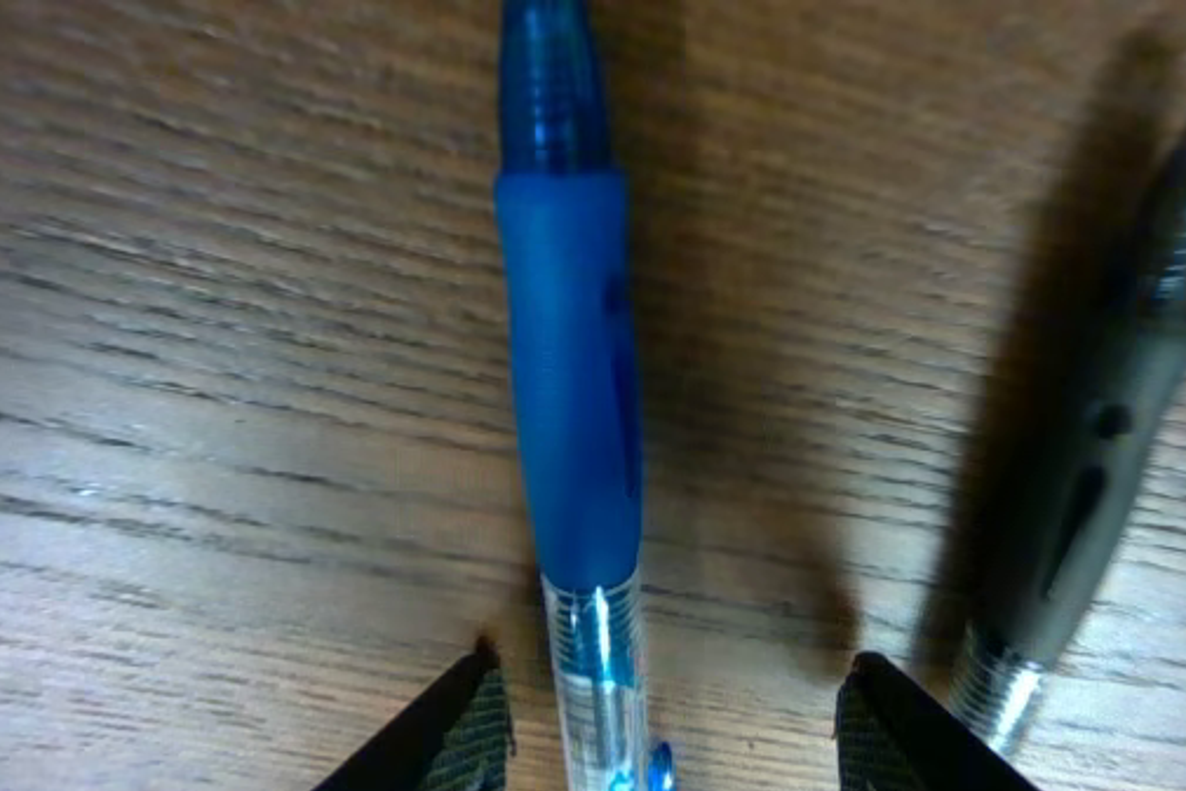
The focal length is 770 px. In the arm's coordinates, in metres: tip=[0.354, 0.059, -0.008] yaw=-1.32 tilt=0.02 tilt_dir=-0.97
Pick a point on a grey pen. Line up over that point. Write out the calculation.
Grey pen: pixel (1069, 503)
Spot straight below the gripper: (680, 680)
Error right in the image ≈ 0.038 m
Error up in the image ≈ 0.033 m
Image right, in the arm's axes = (cos(yaw), sin(yaw)) = (cos(-1.32), sin(-1.32)) = (0.248, -0.969)
Image up, in the arm's axes = (-sin(yaw), cos(yaw)) = (0.969, 0.248)
Move = error right * image right + error up * image up = 0.038 * (0.248, -0.969) + 0.033 * (0.969, 0.248) = (0.041, -0.029) m
Goal = tip + move = (0.354, 0.059) + (0.041, -0.029) = (0.395, 0.030) m
Distance to move = sqrt(0.041^2 + (-0.029)^2) = 0.050 m
Lined up before moving (within 0.02 m)? 0.050 >= 0.02, so no
